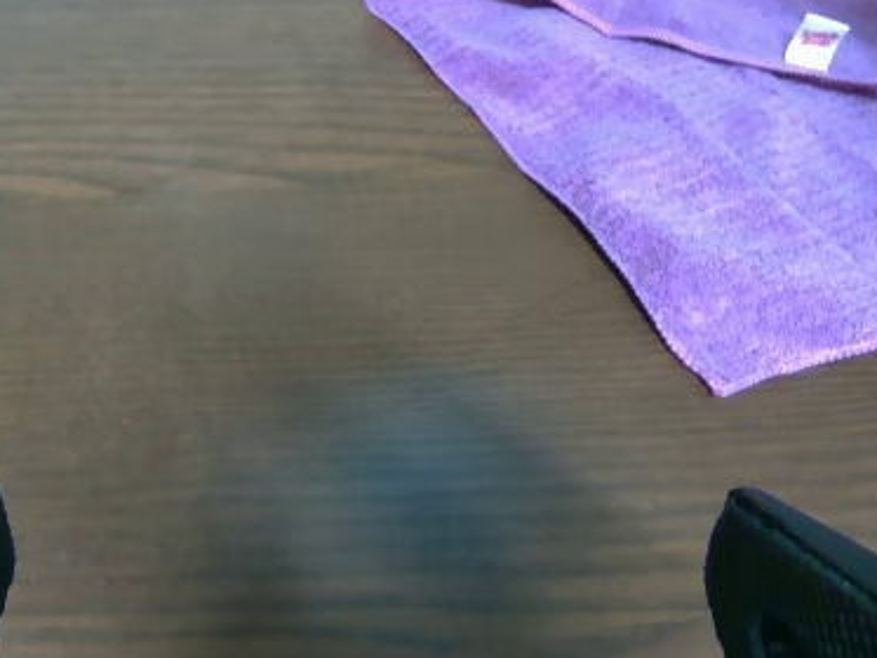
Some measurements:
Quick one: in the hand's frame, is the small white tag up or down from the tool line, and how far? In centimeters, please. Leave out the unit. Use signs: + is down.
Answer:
-0.3
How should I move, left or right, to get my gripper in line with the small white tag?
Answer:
right
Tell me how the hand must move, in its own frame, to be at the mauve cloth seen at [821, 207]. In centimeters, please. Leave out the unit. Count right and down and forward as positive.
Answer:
[+19.8, +5.0, +22.8]
